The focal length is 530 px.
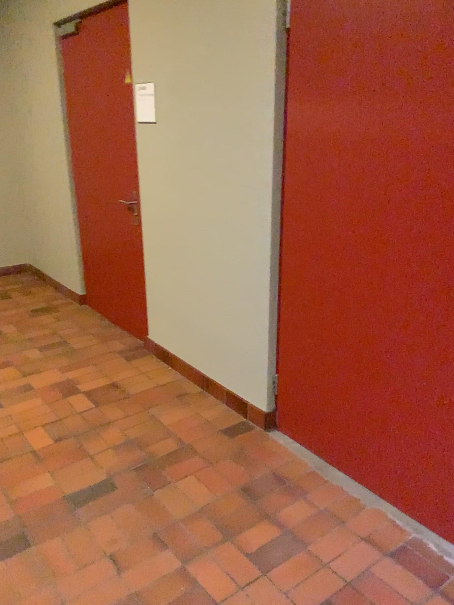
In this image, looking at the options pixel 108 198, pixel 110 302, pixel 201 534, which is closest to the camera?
pixel 201 534

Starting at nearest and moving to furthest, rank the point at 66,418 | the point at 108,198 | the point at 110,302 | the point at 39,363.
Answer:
the point at 66,418 → the point at 39,363 → the point at 108,198 → the point at 110,302

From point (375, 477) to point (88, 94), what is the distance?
126 inches

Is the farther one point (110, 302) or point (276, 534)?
point (110, 302)

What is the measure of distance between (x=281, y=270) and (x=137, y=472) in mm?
1128

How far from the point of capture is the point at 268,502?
86.0 inches

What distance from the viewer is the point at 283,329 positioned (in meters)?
2.50

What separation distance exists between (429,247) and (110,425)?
180cm

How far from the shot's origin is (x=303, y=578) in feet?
5.97

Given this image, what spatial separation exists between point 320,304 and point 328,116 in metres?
0.77

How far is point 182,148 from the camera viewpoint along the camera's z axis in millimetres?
2869

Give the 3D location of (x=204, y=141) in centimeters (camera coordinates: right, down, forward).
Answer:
(-12, -83, 269)

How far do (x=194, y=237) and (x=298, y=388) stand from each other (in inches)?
40.5

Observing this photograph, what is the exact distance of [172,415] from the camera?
2831 millimetres

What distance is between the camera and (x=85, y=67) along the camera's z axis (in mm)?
3751

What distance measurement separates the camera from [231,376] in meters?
2.91

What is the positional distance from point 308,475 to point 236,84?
1802 millimetres

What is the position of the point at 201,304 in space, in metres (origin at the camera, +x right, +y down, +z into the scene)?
(-0.14, 0.01, 3.02)

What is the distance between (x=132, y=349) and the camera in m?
3.66

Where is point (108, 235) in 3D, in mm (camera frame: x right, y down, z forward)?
(-893, -506, 3939)

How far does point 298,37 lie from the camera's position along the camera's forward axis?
81.4 inches

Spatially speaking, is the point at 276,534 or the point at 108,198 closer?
the point at 276,534

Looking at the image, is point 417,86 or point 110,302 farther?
point 110,302
